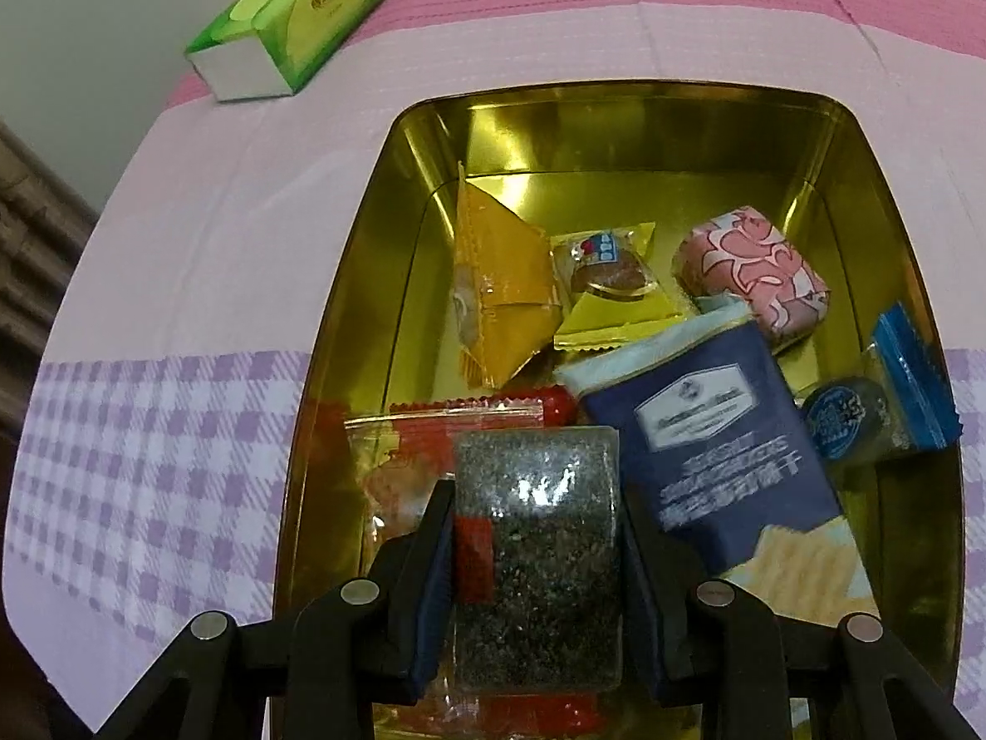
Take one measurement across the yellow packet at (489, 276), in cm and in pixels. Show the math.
Actual size ≈ 3.3 cm
Edges: (452, 281), (553, 270)
Apparent size = √((553 - 452)² + (281 - 270)²) = 102 px
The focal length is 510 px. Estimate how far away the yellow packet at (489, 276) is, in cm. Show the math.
Depth = focal length · actual size / apparent size = 510 · 3.3 / 102 = 16.5 cm
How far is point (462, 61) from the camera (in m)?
0.268
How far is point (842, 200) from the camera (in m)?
0.167
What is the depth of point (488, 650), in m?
0.094
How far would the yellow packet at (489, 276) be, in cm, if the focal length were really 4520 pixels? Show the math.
Depth = focal length · actual size / apparent size = 4520 · 3.3 / 102 = 146.2 cm
